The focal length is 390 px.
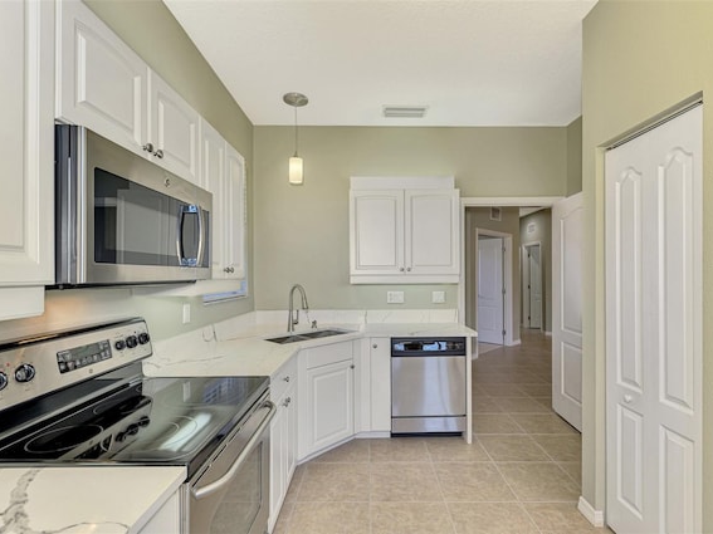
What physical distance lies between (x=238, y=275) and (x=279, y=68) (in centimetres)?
145

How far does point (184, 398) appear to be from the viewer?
60.0 inches

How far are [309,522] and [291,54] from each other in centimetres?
278

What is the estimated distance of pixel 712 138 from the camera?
1369mm

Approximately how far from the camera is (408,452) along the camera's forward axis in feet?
9.60

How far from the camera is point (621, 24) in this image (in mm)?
1852

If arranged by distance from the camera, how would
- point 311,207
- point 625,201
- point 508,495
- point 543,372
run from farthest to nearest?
point 543,372 > point 311,207 > point 508,495 > point 625,201

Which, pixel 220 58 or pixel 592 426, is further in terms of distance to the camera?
pixel 220 58

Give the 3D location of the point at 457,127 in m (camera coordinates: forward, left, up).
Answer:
(3.77, -0.97, 1.35)

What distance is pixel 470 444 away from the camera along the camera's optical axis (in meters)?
3.06

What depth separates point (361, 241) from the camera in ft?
11.3

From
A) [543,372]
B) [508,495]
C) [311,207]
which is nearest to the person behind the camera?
[508,495]

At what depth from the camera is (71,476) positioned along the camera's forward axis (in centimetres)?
92

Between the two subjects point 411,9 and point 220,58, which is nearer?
point 411,9

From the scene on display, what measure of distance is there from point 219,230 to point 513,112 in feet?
8.96

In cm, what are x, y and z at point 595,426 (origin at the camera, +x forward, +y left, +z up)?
(211, -129, -86)

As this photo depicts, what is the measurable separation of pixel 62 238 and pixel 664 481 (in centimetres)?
239

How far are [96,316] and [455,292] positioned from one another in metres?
2.96

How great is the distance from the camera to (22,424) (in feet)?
3.74

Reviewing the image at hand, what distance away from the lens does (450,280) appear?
138 inches

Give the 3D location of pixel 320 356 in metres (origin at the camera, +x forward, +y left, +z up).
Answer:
(2.77, 0.26, -0.63)

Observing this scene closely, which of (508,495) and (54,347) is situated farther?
(508,495)

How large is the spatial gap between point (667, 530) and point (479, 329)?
5.80m
